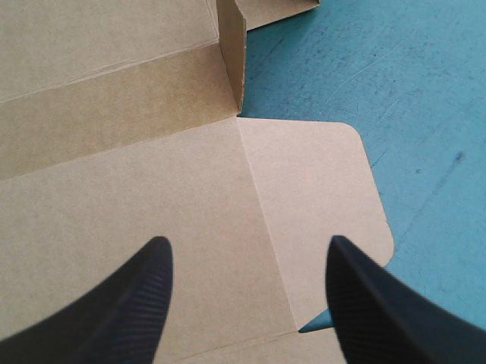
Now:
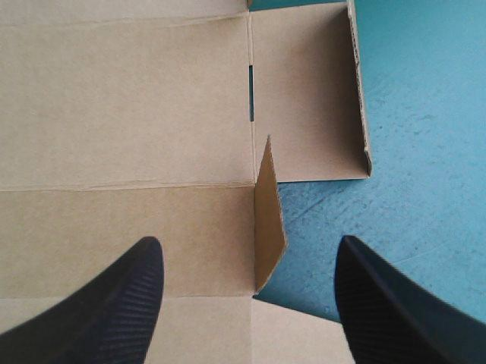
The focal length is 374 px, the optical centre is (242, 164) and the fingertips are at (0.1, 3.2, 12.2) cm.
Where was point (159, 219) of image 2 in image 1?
[139, 87]
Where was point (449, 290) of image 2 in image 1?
[411, 80]
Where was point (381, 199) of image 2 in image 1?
[335, 24]
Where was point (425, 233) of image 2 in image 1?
[380, 40]
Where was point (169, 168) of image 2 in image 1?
[138, 48]
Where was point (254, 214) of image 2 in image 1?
[223, 61]
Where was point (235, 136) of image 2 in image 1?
[191, 4]
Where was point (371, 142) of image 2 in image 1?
out of view
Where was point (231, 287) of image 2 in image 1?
[216, 115]
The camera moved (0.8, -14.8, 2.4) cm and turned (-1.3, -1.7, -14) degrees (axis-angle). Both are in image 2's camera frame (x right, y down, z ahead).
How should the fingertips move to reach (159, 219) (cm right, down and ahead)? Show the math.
In image 1: (139, 87)
Lens distortion: small
Without the rotation = (139, 87) rotated by (1.3, 1.7, 14) degrees = (173, 57)
Shift in y = 57 - 219 = -162 px
Pixels from centre = 57 - 164 = -107 px
Depth = (focal length * move down - pixels from centre * move ahead) / shift = (374 * (-14.8) - (-107) * 2.4) / (-162) = (-5535.2 - (-256.8)) / (-162) = -5278.4 / (-162) = 32.6 cm
Right of the camera = (x - centre x) * depth / focal length = (159 - 242) * 32.6 / 374 = -7.2 cm
Down from the camera = (y - centre y) * depth / focal length = (219 - 164) * 32.6 / 374 = 4.8 cm
From the fingertips = (right, down, depth) - fingertips = (-7.2, 4.8, 32.6) - (0.1, 3.2, 12.2) = (-7.3, 1.6, 20.4) cm
Between the fingers? no
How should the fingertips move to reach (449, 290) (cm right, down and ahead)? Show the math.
In image 1: (411, 80)
Lens distortion: small
Without the rotation = (411, 80) rotated by (1.3, 1.7, 14) degrees = (442, 115)
Shift in y = 115 - 290 = -175 px
Pixels from centre = 115 - 164 = -49 px
Depth = (focal length * move down - pixels from centre * move ahead) / shift = (374 * (-14.8) - (-49) * 2.4) / (-175) = (-5535.2 - (-117.6)) / (-175) = -5417.6 / (-175) = 31.0 cm
Right of the camera ≈ 16.9 cm
Down from the camera ≈ 10.4 cm
From the fingertips = (right, down, depth) - fingertips = (16.9, 10.4, 31.0) - (0.1, 3.2, 12.2) = (16.8, 7.2, 18.8) cm
Between the fingers? no
